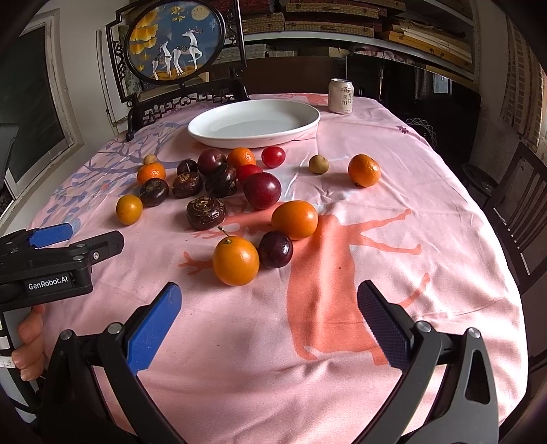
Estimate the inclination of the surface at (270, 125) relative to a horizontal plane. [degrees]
1
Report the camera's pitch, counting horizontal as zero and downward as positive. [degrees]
46
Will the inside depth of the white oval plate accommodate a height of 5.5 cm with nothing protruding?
No
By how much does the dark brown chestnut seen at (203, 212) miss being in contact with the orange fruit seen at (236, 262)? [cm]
5.5
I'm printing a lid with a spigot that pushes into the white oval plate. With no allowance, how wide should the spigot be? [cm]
24.7
